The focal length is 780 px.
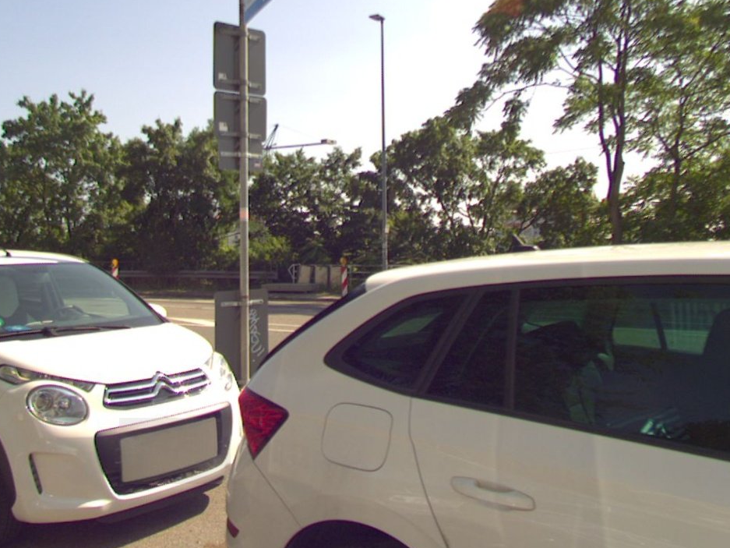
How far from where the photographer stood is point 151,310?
4.89 m

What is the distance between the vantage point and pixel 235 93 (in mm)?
5665

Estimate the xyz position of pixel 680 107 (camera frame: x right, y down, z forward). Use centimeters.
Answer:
(1257, -653, 3306)

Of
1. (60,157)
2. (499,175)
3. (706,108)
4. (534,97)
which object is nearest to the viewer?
(534,97)

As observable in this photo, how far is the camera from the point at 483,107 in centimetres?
2789

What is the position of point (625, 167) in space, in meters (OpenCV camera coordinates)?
(9.05, -3.67, 28.63)

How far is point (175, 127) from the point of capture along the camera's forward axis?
3479cm

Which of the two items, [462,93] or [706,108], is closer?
[462,93]

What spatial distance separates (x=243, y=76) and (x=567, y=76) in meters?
24.1

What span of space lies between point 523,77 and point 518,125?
1698 millimetres

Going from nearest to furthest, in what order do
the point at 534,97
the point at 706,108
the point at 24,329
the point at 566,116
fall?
1. the point at 24,329
2. the point at 534,97
3. the point at 706,108
4. the point at 566,116

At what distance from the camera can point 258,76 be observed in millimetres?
5962

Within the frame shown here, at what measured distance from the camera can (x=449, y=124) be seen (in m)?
29.4

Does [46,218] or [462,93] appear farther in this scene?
[46,218]

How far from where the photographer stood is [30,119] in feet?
134

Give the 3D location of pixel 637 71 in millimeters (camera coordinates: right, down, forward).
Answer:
(10747, -7900, 32481)

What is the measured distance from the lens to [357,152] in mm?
33547

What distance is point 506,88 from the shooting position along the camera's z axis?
27020 mm

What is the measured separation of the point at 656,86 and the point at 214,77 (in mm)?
30340

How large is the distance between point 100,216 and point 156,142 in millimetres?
9746

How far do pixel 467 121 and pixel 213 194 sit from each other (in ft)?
43.8

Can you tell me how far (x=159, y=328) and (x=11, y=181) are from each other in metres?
41.3

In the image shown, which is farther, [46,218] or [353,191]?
[46,218]
